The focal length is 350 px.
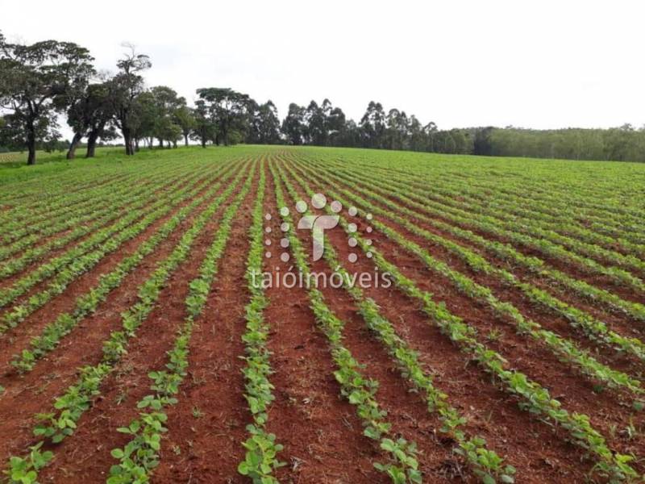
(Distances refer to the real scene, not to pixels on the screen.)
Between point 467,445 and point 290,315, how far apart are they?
3221 millimetres

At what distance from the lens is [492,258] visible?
8.01 meters

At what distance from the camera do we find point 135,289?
21.3 feet

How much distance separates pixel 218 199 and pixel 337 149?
53.7 meters

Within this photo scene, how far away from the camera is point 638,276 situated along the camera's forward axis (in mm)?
6812

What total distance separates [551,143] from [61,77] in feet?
249

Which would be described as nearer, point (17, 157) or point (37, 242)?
point (37, 242)

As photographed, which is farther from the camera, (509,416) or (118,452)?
(509,416)

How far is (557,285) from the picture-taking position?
6508 millimetres

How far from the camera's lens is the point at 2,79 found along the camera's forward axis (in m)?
24.3

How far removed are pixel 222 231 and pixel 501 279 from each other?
23.6 ft

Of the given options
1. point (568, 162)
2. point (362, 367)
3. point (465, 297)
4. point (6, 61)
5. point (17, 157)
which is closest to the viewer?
point (362, 367)

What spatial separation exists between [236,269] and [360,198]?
8.97m

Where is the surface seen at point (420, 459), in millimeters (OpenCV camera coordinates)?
(872, 1935, 3109)

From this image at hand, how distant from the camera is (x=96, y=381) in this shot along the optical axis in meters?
3.93

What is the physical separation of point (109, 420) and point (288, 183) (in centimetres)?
1734

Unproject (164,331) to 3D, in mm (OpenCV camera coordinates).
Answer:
(-2329, 1321, 5133)

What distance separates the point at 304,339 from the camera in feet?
16.5

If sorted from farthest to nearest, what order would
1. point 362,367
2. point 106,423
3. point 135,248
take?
point 135,248
point 362,367
point 106,423

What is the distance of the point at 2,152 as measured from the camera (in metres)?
66.9

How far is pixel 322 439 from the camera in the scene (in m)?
3.38

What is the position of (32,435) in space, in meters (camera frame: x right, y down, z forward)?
(-2.84, 1.89, 3.42)

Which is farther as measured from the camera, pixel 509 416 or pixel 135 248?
pixel 135 248
